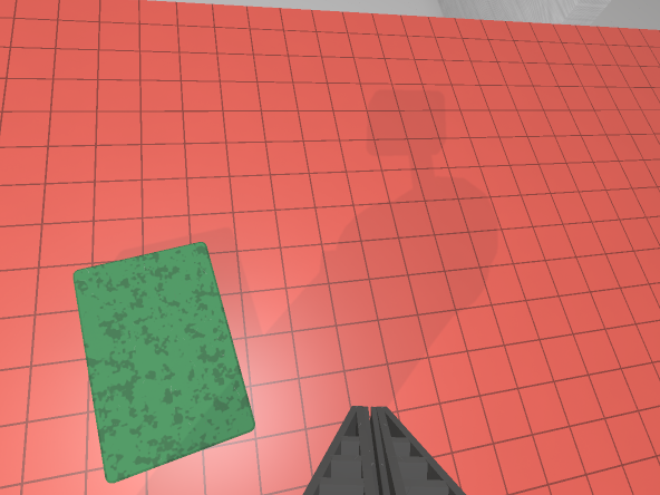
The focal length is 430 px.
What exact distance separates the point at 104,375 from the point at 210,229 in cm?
10.0

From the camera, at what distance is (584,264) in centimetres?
30.3

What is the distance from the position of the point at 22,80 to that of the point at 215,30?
5.20 inches

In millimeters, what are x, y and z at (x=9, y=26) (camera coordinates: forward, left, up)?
(288, 214, 147)

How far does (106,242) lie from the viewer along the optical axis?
244 millimetres

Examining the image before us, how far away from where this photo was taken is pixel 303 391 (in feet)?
0.76

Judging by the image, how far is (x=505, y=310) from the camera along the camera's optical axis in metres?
0.28

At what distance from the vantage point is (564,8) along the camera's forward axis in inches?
40.56

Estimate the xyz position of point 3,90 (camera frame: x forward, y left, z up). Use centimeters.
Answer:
(26.9, 20.3, 9.7)

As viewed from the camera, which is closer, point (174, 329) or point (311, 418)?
point (174, 329)

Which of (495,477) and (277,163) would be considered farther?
(277,163)

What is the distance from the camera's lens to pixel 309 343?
243 millimetres

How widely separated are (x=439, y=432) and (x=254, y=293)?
0.13m

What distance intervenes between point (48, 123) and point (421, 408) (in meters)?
0.28

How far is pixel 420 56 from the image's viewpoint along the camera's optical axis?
1.163 ft

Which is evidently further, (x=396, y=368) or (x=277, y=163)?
(x=277, y=163)

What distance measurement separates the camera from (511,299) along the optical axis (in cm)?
28.0
